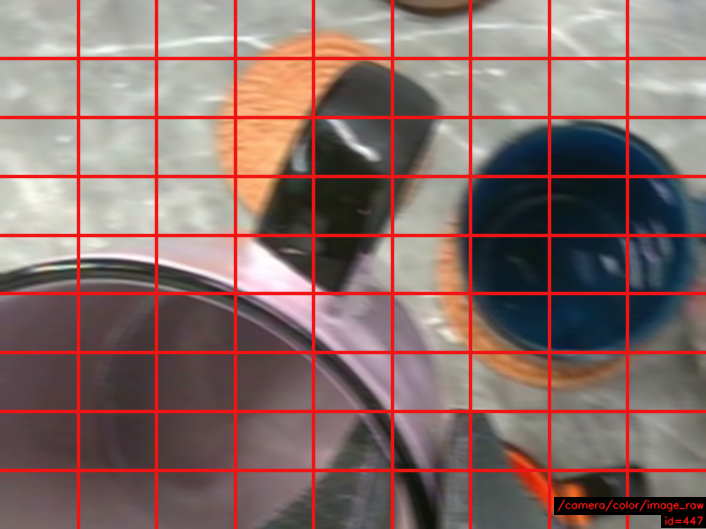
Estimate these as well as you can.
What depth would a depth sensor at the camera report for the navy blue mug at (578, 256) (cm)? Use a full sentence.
From the lens, the navy blue mug at (578, 256) is about 37.7 cm away.

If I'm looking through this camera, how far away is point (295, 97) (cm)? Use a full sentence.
Measured from the camera, point (295, 97) is 42.7 cm away.

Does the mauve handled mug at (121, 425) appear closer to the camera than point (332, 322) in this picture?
no

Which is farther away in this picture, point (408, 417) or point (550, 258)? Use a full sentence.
Between point (408, 417) and point (550, 258), the more distant from the lens is point (550, 258).

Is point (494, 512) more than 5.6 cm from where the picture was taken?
yes

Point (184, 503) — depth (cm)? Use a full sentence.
Point (184, 503) has a depth from the camera of 18.8 cm.

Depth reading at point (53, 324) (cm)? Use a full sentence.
The camera sees point (53, 324) at a depth of 16.2 cm.

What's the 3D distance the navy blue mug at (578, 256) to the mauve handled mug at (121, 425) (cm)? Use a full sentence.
A string stretched from the navy blue mug at (578, 256) to the mauve handled mug at (121, 425) would measure 24.3 cm.

